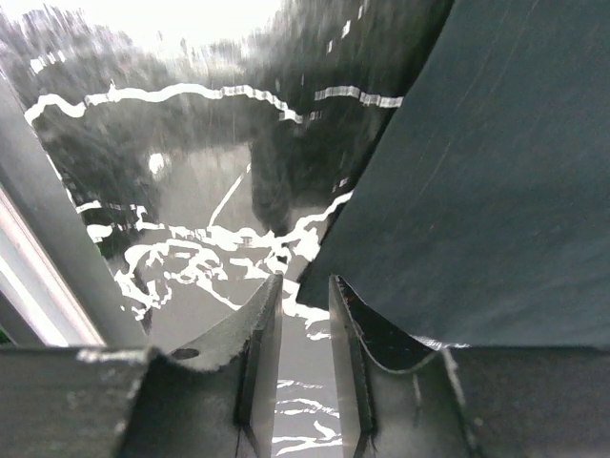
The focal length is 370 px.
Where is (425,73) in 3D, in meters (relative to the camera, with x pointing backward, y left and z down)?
(-0.112, -0.035, -0.048)

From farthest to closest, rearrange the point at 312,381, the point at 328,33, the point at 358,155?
the point at 312,381
the point at 358,155
the point at 328,33

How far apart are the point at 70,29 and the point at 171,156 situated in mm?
45

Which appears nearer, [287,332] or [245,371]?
[245,371]

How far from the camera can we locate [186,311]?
6.95 inches

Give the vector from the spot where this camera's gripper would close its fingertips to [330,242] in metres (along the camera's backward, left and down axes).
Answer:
(-0.002, -0.010, -0.015)

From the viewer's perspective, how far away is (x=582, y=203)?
0.138 meters

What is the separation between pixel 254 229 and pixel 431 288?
82mm

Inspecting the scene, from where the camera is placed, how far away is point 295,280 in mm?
163

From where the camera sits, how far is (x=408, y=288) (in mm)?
165

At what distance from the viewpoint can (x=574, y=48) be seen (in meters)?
0.107

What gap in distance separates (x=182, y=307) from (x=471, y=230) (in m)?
0.132

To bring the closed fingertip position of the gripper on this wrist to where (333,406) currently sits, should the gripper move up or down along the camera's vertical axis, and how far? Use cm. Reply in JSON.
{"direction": "down", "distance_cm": 8.5}

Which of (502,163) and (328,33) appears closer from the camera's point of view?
(328,33)

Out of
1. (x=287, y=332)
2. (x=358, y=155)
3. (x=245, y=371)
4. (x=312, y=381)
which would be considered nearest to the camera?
(x=245, y=371)

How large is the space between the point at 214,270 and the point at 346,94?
9.1cm

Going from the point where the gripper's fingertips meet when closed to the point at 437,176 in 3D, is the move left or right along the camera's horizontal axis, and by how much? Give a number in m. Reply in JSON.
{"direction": "right", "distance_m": 0.048}

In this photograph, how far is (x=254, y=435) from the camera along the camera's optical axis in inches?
3.04

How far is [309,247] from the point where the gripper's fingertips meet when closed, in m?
0.014

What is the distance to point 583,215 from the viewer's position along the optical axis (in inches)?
5.55

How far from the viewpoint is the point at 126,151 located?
0.421 feet

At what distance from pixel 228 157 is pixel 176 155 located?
0.018 m

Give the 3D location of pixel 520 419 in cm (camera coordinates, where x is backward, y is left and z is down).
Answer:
(-3.0, -1.7, 1.5)

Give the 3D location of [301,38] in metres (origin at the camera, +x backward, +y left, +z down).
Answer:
(-0.107, 0.002, -0.056)

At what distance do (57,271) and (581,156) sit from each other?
0.720 feet

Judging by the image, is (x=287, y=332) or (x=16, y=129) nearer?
(x=16, y=129)

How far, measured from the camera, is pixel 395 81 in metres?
0.113
